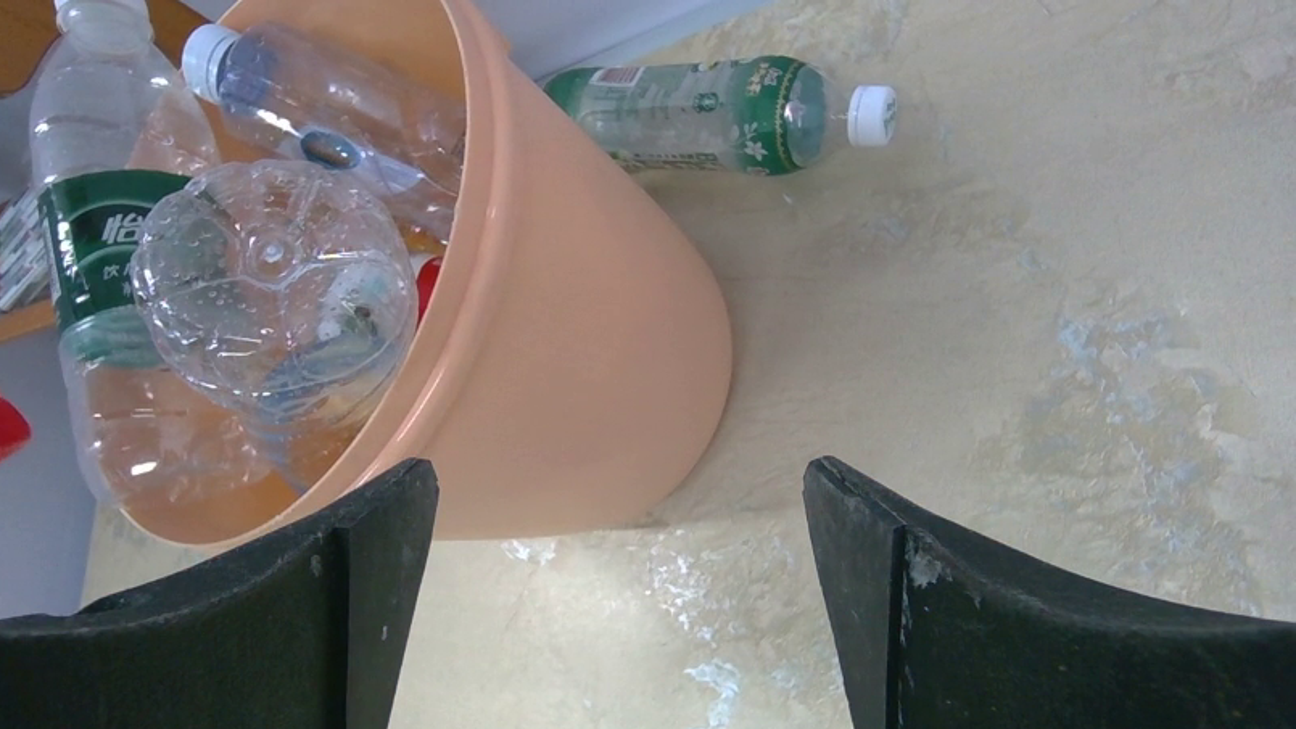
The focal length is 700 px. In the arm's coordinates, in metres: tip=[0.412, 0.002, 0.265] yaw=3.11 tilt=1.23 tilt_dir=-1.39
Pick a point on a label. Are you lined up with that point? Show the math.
Label: at (94, 205)
Spot straight below the gripper: (881, 538)
Offset right in the image: about -0.201 m
Offset up in the image: about 0.111 m
Image right, in the arm's axes = (cos(yaw), sin(yaw)) = (cos(3.11), sin(3.11)) = (-1.000, 0.032)
Image up, in the arm's axes = (-sin(yaw), cos(yaw)) = (-0.032, -1.000)
Move = offset right * image right + offset up * image up = -0.201 * (-1.000, 0.032) + 0.111 * (-0.032, -1.000) = (0.197, -0.117) m
New position = tip + move = (0.412, 0.002) + (0.197, -0.117) = (0.609, -0.115) m
Length of the move = sqrt(0.197^2 + (-0.117)^2) = 0.229 m
Lined up (within 0.02 m)? 0.229 >= 0.02, so no
